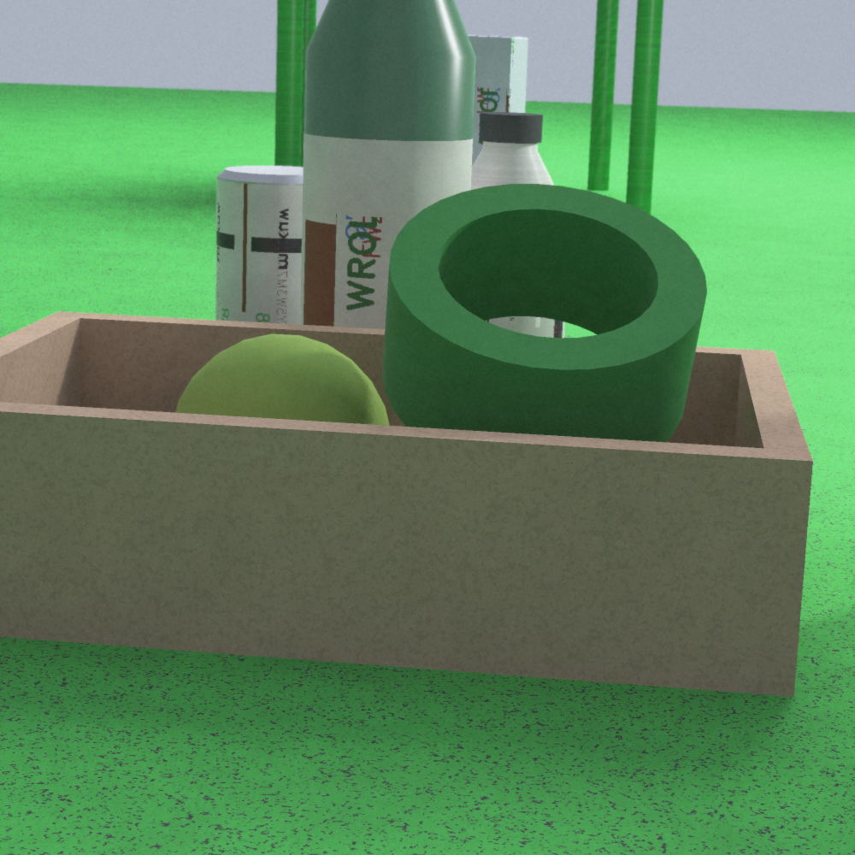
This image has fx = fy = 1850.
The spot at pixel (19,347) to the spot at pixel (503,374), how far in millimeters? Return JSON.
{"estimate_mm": 205}
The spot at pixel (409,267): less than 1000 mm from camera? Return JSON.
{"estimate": true}
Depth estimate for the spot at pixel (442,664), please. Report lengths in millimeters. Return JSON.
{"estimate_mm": 584}
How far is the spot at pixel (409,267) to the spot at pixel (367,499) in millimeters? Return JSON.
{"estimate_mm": 96}
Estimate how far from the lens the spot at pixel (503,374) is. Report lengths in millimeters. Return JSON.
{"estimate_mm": 598}
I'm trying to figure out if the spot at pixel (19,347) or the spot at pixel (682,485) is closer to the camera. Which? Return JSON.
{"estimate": "spot at pixel (682,485)"}
